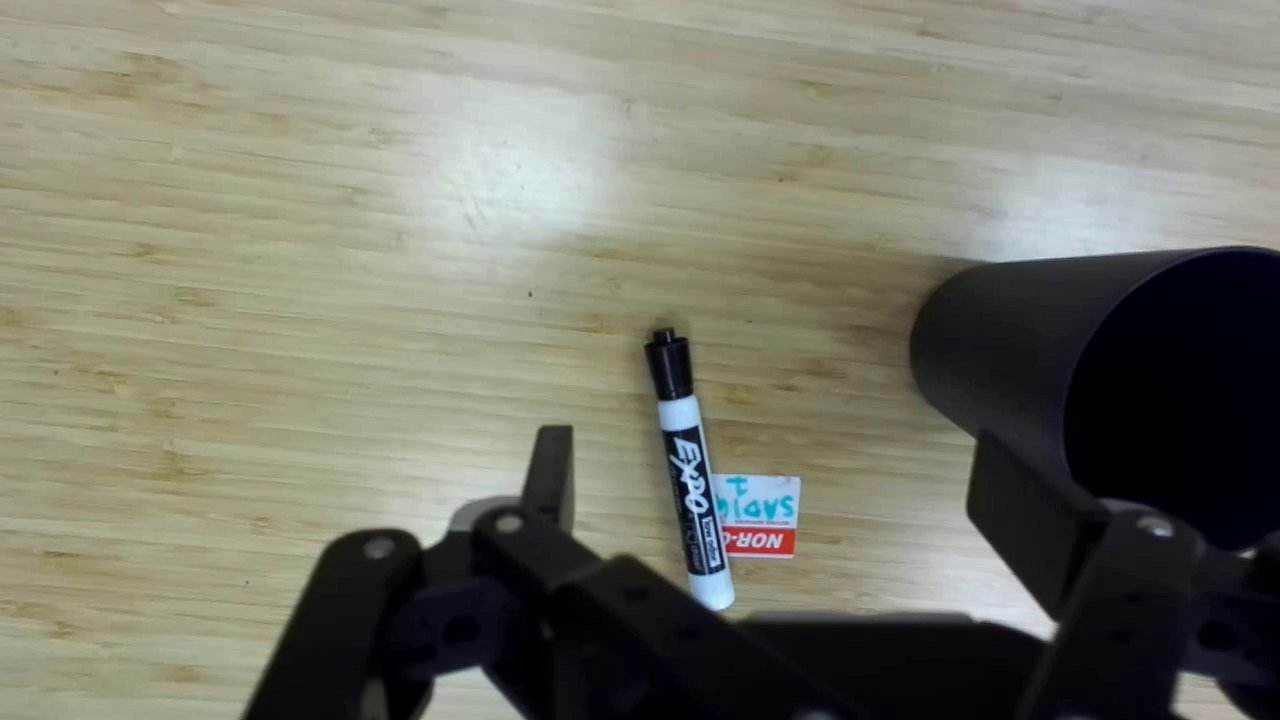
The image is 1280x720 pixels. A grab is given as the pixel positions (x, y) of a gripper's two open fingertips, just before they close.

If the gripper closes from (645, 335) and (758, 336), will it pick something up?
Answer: No

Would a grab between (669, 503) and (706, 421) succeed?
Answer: No

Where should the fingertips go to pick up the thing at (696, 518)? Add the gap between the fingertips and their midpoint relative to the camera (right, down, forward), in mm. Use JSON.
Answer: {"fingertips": [[642, 472], [732, 454]], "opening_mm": 39, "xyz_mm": [20, 42, 311]}

